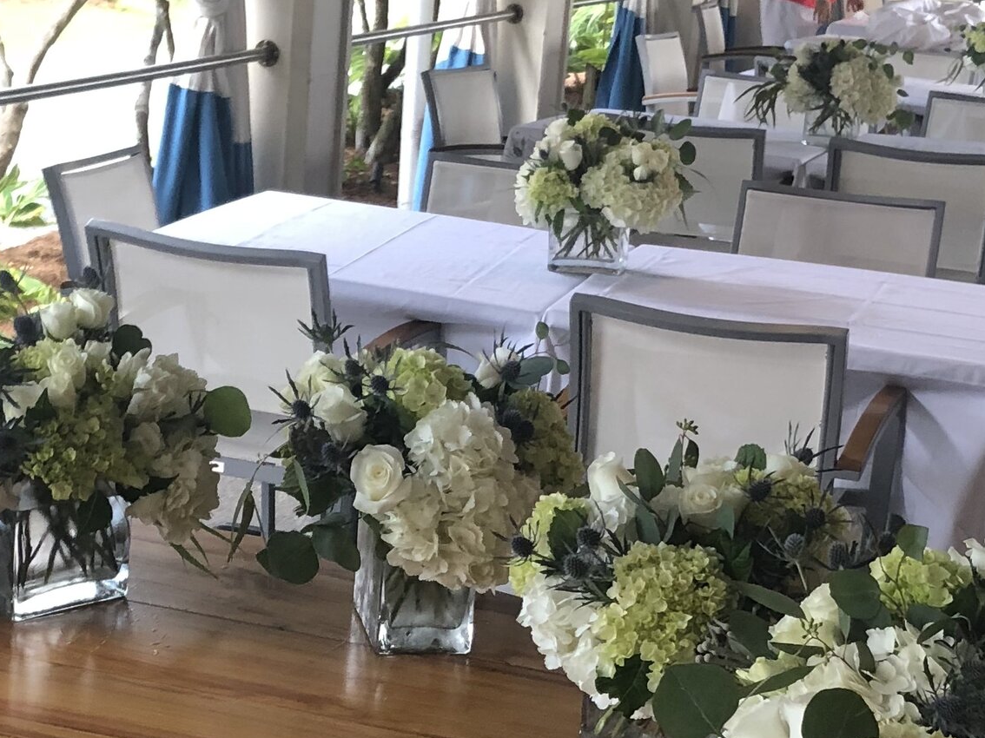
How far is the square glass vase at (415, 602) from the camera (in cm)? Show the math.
Opposite edges: (375, 527), (375, 649)
True size ≈ 12.0 cm
Apparent size = 649 - 527 = 122 px
Focal length ≈ 2230 px
Depth = focal length * true size / apparent size = 2230 * 12.0 / 122 = 219.3 cm
